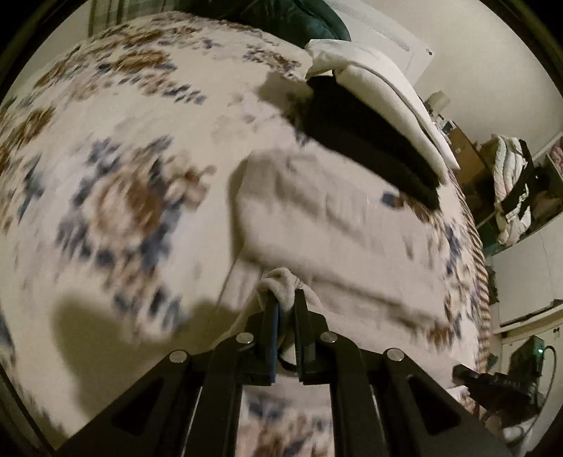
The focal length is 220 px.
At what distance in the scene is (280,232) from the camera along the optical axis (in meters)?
0.223

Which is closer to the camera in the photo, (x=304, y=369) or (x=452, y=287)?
(x=304, y=369)

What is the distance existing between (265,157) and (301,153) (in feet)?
0.230

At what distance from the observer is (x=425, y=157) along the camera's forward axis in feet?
1.028

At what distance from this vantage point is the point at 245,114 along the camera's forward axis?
11.75 inches

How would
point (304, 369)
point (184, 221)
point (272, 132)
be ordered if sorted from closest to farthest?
point (304, 369) → point (184, 221) → point (272, 132)

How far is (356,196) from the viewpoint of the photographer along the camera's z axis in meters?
0.300

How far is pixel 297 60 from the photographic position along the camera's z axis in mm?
519

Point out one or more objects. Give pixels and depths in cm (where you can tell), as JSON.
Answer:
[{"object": "floral bedspread", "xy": [106, 148]}, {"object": "white garment", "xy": [338, 225], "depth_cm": 26.0}]

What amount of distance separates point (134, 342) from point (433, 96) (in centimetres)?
206.5

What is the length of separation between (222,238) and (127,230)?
0.331 ft

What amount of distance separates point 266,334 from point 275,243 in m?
0.140

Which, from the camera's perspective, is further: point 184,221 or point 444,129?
point 444,129

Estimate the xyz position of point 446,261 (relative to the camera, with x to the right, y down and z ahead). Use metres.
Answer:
(0.328, 0.050, 0.343)

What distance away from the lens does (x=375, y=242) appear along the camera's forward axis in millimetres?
275

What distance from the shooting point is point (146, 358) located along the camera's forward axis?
0.457ft

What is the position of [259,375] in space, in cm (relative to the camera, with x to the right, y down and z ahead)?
(-0.8, 4.8, 6.3)

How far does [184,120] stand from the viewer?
251 millimetres
